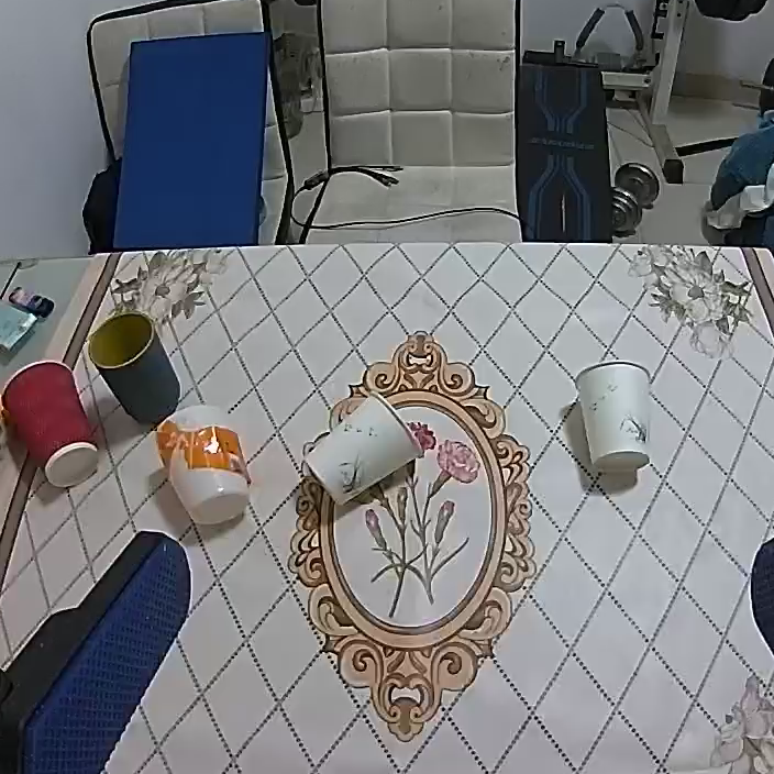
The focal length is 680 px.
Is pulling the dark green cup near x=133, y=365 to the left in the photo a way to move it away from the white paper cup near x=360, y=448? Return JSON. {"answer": "yes"}
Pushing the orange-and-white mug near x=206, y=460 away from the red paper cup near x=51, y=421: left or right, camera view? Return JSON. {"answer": "right"}
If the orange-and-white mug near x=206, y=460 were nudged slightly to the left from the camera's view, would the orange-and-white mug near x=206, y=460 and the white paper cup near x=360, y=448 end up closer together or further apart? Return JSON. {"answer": "further apart"}
